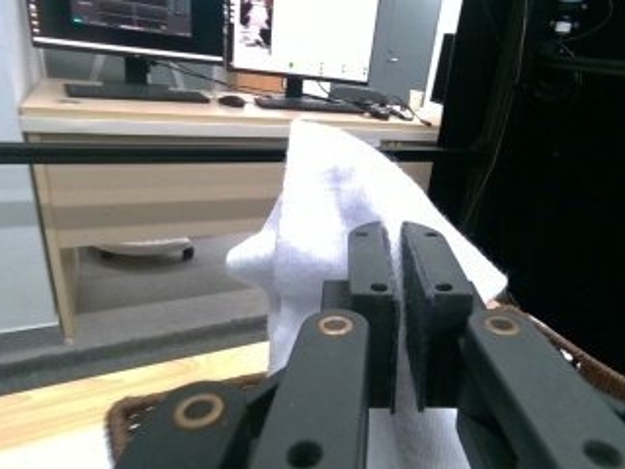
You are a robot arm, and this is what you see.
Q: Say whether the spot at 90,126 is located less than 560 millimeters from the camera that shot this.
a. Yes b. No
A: b. No
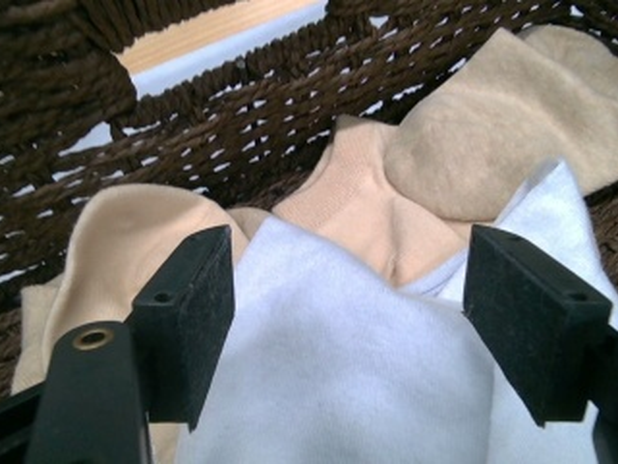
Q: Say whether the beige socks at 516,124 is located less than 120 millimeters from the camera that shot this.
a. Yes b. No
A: b. No
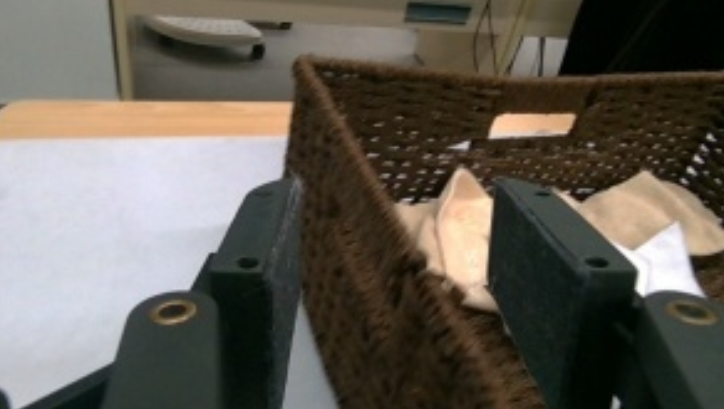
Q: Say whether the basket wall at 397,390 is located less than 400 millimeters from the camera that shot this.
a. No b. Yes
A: b. Yes
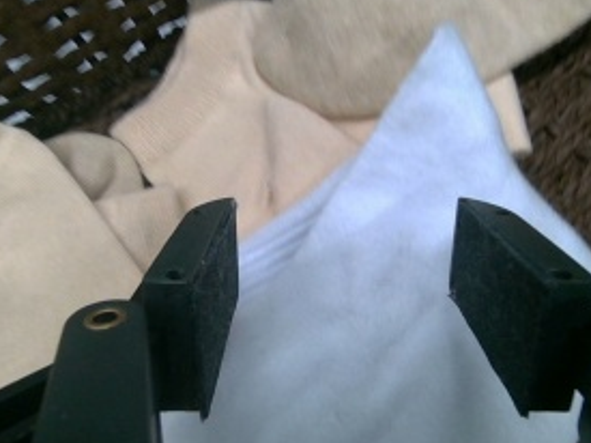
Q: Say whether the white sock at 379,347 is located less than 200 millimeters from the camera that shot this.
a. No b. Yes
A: b. Yes
